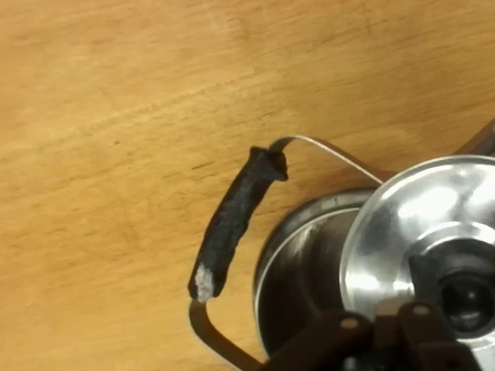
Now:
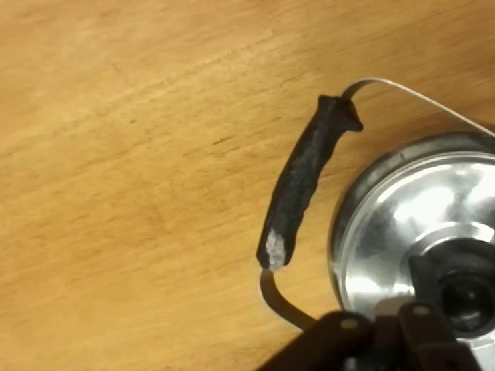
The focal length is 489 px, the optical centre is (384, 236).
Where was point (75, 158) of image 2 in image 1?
[57, 174]
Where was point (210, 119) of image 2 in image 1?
[191, 145]
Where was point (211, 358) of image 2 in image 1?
out of view
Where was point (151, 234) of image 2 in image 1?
[125, 250]
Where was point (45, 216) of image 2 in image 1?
[24, 227]
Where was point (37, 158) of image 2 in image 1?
[21, 171]
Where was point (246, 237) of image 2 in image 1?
hidden
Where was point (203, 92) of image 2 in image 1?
[186, 120]
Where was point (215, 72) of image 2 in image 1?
[198, 103]
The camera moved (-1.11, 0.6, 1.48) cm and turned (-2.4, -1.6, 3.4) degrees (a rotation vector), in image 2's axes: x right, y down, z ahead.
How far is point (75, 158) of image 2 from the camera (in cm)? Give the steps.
In image 1: (57, 174)
Lens distortion: small
Corrected for the turn = (57, 174) rotated by (2.4, 1.6, -3.4) degrees = (71, 173)
Shift in y = 173 − 158 = 15 px
Pixels from centre = 173 − 236 = -63 px
Depth = (focal length × move down − pixels from centre × move ahead) / shift = (489 × 0.6 − (-63) × 1.48) / 15 = (293.4 − (-93.24)) / 15 = 386.64 / 15 = 25.8 cm
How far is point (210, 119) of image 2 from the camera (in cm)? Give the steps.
In image 1: (191, 145)
Lens distortion: small
Corrected for the turn = (191, 145) rotated by (2.4, 1.6, -3.4) degrees = (199, 136)
Shift in y = 136 − 119 = 17 px
Pixels from centre = 136 − 236 = -100 px
Depth = (focal length × move down − pixels from centre × move ahead) / shift = (489 × 0.6 − (-100) × 1.48) / 17 = (293.4 − (-148)) / 17 = 441.4 / 17 = 26.0 cm
